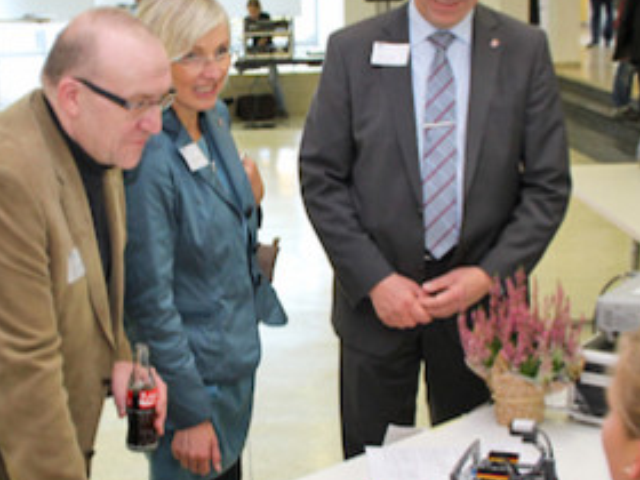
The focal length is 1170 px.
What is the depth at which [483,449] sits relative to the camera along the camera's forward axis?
2.30m

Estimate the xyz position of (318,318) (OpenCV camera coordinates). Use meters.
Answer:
(-0.01, 0.39, 5.77)

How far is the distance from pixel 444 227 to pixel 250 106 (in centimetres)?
1037

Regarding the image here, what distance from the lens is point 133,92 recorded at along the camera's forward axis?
181 cm

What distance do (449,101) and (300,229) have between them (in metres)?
5.01

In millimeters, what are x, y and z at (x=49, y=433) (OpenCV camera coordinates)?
(-405, 289, 1718)

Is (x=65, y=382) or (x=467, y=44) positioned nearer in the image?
(x=65, y=382)

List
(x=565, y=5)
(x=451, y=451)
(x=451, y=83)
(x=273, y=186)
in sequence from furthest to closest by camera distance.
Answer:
(x=565, y=5), (x=273, y=186), (x=451, y=83), (x=451, y=451)

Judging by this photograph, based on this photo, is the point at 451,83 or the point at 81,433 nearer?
the point at 81,433

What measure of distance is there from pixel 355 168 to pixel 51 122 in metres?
1.09

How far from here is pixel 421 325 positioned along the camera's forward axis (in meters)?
2.75

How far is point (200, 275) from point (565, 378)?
2.52 ft

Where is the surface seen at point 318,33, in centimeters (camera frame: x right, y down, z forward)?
(-2, -329, 1864)

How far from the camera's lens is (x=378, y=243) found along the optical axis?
9.12 ft

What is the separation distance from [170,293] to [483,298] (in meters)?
0.89

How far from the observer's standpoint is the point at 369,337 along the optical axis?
2786 mm

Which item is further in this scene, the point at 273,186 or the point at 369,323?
the point at 273,186

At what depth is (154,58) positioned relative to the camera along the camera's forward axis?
1.82m

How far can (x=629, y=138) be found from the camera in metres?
10.6

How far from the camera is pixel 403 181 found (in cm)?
274

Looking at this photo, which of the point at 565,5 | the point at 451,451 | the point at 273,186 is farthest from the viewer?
the point at 565,5

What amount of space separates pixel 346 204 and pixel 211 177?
52 cm

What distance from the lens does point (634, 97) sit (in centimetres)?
1185
